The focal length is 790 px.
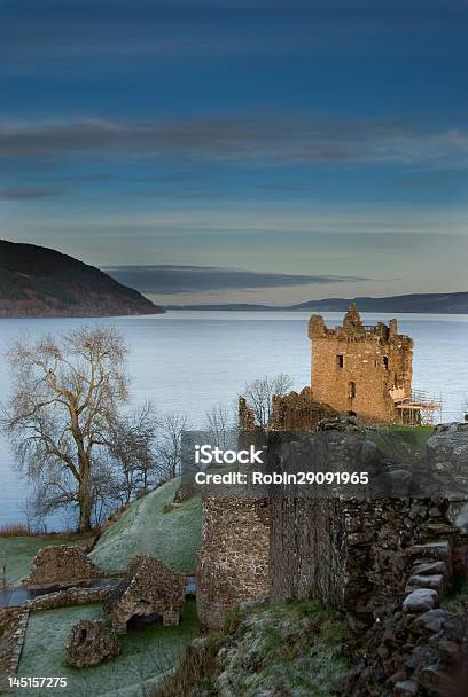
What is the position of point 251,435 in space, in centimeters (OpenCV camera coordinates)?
(53, 256, 2321)

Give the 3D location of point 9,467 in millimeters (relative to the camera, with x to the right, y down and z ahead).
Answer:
(-18278, 9683, 64013)

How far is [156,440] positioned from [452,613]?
2361 inches

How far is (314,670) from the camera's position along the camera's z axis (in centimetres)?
793

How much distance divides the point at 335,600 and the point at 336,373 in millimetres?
40050

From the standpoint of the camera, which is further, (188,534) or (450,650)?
(188,534)

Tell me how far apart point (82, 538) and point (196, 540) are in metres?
11.4

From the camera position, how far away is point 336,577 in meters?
9.18

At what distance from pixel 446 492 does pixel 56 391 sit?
31.8 metres

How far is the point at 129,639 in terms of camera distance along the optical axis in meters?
20.8

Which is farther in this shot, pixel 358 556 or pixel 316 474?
pixel 316 474

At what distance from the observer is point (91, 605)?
2376 centimetres

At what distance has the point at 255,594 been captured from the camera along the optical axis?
18946 millimetres

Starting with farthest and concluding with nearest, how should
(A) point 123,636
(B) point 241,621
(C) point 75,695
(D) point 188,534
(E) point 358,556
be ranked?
(D) point 188,534 > (A) point 123,636 > (C) point 75,695 > (B) point 241,621 > (E) point 358,556

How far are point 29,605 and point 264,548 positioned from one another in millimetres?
8623

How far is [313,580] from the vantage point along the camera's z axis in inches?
402

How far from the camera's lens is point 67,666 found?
1895 cm

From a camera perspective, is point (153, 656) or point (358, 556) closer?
point (358, 556)

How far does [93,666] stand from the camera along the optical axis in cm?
1889

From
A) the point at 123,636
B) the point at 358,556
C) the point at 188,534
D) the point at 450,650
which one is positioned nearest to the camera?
the point at 450,650

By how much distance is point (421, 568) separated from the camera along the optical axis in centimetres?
772

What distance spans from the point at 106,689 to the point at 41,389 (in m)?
25.2

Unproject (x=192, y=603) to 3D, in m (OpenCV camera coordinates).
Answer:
(-1.23, 7.53, 23.17)
